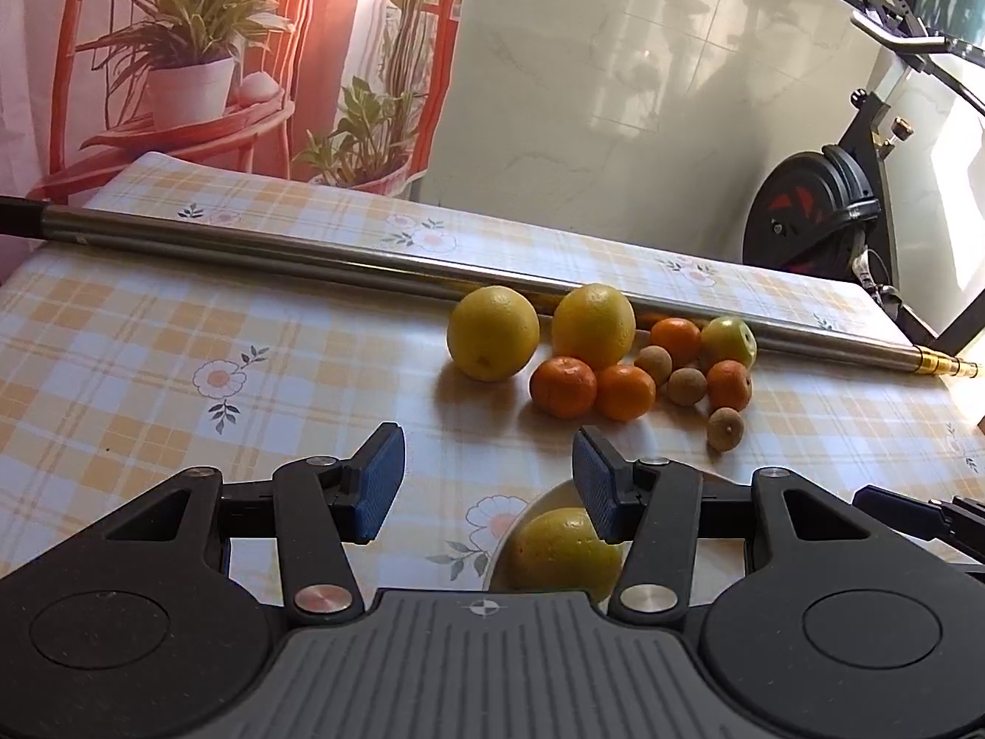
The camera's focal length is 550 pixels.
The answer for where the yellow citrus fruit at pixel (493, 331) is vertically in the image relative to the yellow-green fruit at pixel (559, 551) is up.
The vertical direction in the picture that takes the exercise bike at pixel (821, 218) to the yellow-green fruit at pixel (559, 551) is down.
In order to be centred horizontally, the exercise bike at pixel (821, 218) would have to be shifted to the left.
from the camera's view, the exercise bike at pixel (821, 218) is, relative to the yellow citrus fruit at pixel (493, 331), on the right.
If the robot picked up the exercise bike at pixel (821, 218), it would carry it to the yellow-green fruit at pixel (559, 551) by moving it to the left in the frame.
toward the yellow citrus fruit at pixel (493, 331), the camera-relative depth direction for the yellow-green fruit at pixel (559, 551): farther
